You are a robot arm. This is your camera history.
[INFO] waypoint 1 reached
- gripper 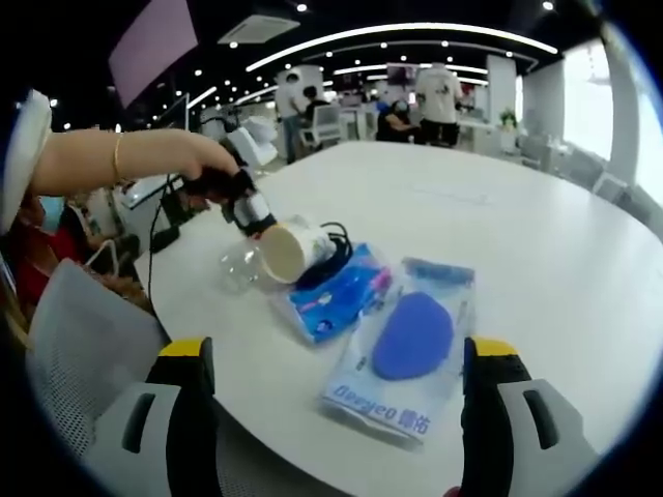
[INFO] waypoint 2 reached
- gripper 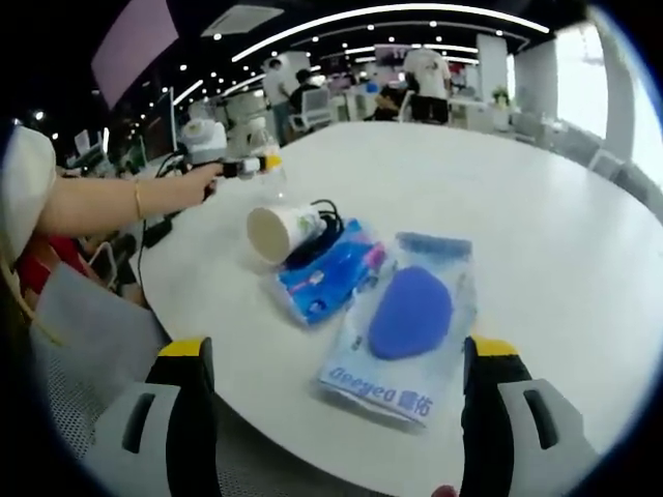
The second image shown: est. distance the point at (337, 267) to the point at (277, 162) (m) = 0.26
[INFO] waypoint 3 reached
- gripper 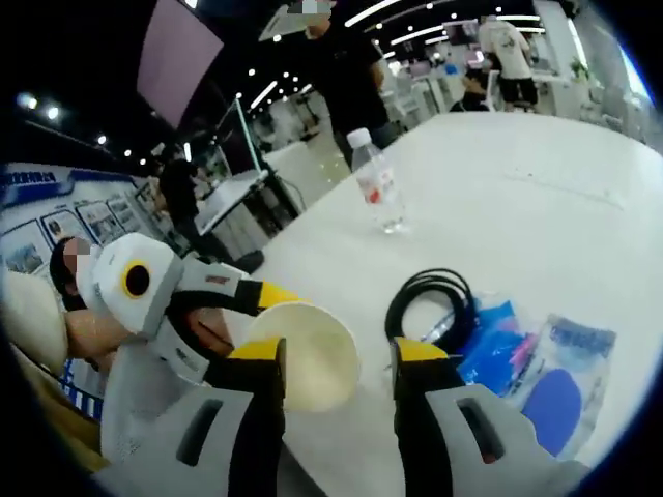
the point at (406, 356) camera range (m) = 0.09
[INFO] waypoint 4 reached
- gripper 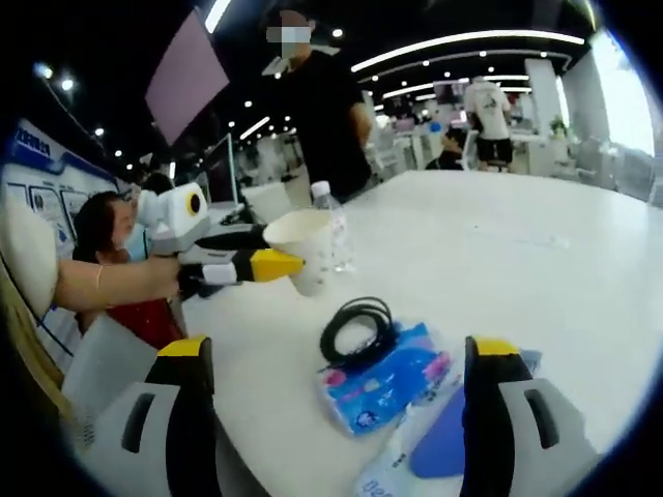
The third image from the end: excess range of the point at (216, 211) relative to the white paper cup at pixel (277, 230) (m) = 0.23
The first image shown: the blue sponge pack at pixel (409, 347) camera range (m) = 0.19
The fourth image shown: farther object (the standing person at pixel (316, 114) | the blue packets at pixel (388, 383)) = standing person
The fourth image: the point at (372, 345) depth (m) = 0.24
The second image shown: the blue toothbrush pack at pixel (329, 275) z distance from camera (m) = 0.25
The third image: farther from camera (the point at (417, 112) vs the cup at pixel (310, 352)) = point at (417, 112)
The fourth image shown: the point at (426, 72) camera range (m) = 3.78
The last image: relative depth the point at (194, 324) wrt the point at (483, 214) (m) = -0.08
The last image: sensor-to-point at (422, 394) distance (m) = 0.17
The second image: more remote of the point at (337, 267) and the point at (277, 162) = point at (277, 162)
